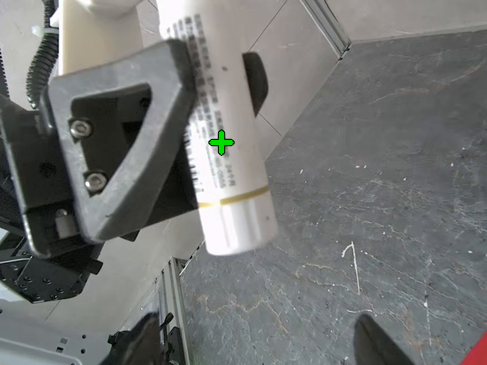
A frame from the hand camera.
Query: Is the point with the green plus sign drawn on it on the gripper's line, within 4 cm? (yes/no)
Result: no
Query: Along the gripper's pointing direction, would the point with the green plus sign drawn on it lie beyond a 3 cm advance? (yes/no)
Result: no
